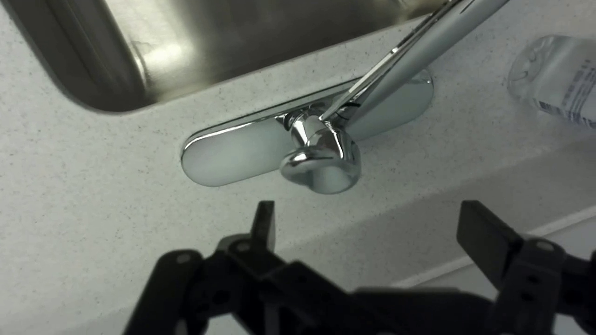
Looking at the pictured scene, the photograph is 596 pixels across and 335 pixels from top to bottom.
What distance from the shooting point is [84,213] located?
0.326 m

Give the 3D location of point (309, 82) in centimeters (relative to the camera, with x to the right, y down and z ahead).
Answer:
(0.9, -8.0, 31.6)

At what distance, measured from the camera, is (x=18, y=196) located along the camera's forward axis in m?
0.304

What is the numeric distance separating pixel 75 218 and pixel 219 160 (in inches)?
5.84

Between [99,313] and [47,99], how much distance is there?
24.8 cm

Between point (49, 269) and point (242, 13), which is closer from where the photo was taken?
point (242, 13)

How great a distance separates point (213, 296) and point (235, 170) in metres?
0.222

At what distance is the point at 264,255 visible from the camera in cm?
11.1

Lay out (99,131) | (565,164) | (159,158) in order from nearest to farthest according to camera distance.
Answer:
(99,131) → (159,158) → (565,164)

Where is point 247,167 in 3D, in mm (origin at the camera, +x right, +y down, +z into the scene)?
(-51, -1, 330)

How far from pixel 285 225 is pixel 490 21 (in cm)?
29.5

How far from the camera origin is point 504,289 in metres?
0.088

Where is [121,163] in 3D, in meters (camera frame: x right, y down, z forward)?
(-0.161, -0.004, 0.311)

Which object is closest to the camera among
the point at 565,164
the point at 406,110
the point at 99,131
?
the point at 99,131

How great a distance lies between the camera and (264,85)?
1.009ft

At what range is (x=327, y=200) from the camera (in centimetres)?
38.6

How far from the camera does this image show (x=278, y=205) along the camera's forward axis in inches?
14.74

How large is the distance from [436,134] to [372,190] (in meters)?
0.094

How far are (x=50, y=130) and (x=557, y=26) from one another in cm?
48.9

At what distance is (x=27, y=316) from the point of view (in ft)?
1.200

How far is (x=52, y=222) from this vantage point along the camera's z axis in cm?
32.2

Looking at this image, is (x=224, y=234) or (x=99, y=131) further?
(x=224, y=234)

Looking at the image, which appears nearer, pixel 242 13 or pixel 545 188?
pixel 242 13
